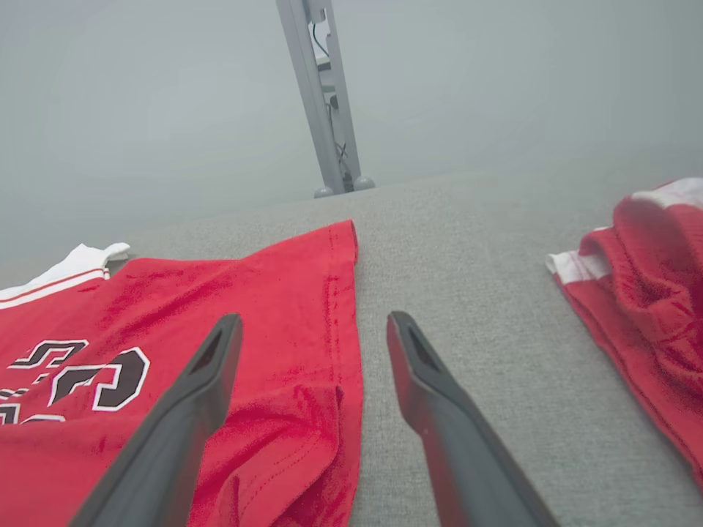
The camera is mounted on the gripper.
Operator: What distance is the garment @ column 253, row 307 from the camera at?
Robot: 242 mm
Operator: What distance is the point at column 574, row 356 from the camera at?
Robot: 192 mm
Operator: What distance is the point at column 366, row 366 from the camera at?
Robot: 202 mm
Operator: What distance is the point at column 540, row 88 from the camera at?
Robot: 593 mm
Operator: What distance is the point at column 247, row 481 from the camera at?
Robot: 146 mm
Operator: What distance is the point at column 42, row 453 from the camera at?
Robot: 173 mm
